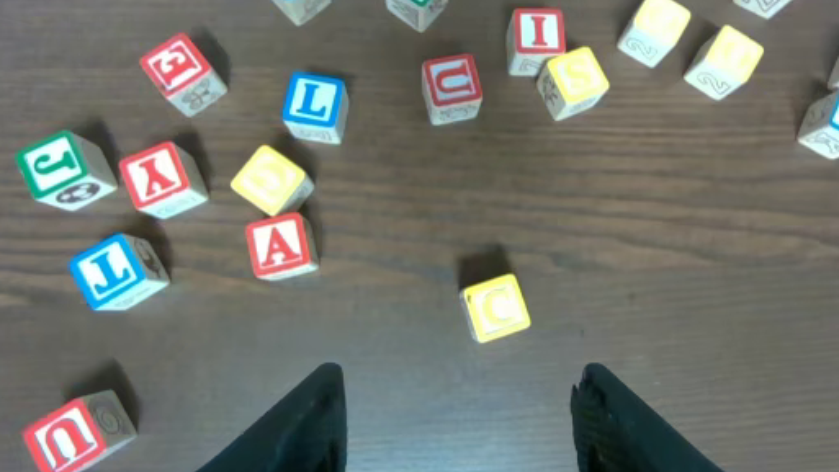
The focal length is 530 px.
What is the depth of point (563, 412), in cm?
30.8
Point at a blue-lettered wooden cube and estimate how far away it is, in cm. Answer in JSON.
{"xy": [120, 273], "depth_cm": 27.4}
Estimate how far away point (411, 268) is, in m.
0.317
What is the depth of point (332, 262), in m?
0.314
